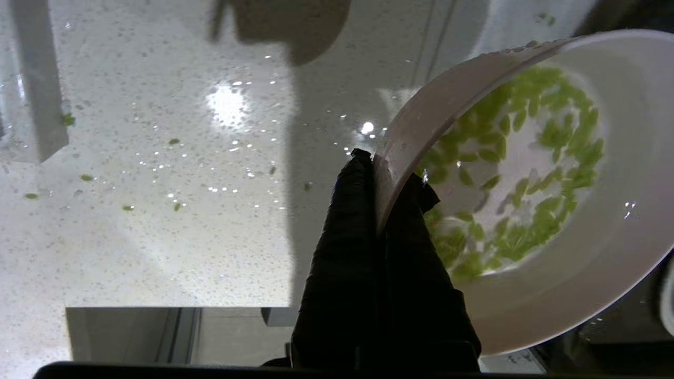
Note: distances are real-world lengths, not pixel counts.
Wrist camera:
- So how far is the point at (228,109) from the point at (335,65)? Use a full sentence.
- The segment joining the point at (228,109) and the point at (335,65) has a length of 0.093 metres.
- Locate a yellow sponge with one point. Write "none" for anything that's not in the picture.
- none
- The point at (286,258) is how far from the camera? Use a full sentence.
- The photo places the point at (286,258) at a depth of 0.361 metres.
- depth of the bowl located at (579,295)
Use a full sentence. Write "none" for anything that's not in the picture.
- The distance between the lens and the bowl located at (579,295) is 0.160 metres.
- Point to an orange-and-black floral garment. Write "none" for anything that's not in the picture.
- none
